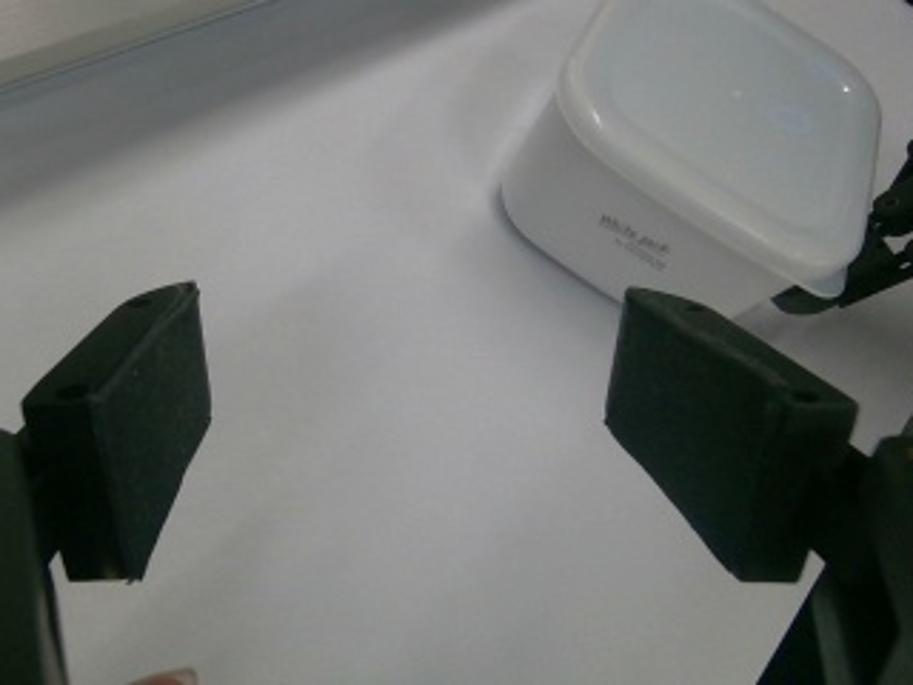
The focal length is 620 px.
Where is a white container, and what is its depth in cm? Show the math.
Pixel: (689, 175)
Edges: (561, 79), (856, 246)
Size in the image = √((856 - 561)² + (246 - 79)²) = 339 px
True size ≈ 11.1 cm
Distance = focal length × true size / size in the image = 620 × 11.1 / 339 = 20.3 cm
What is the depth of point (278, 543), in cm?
17.5
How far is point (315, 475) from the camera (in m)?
0.187
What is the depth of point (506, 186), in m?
0.247
